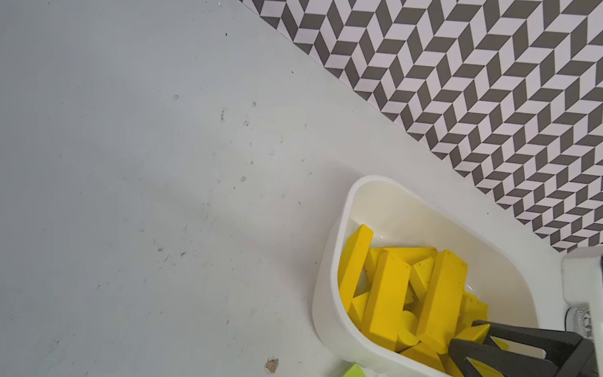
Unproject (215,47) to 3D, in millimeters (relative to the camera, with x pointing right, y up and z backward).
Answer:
(-91, 142, -419)

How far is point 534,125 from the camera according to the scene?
1.492 ft

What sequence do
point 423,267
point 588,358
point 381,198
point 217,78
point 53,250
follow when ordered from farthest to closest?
point 217,78
point 381,198
point 423,267
point 53,250
point 588,358

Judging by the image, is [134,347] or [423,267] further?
[423,267]

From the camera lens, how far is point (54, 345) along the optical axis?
8.06 inches

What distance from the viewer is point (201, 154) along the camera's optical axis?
0.328 metres

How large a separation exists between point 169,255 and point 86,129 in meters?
0.114

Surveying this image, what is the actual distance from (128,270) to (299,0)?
37.4cm

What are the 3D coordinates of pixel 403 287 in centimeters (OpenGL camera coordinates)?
(9.4, -8.5, -28.3)

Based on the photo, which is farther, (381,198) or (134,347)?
(381,198)

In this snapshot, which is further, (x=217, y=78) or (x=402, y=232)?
(x=217, y=78)

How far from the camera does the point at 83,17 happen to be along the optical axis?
35.7 cm

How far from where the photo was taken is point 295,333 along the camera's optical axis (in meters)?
0.265

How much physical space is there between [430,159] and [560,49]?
0.202 metres

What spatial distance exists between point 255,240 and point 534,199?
0.486 meters

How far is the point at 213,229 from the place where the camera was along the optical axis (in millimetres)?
289

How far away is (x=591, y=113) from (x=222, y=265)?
0.505 metres

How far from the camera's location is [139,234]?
263 mm

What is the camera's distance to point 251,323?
0.841ft

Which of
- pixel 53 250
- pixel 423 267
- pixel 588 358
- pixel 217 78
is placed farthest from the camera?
pixel 217 78

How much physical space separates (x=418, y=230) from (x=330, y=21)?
28.4 centimetres

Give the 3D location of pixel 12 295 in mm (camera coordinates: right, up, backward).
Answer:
(-168, -62, -213)

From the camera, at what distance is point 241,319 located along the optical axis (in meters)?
0.255
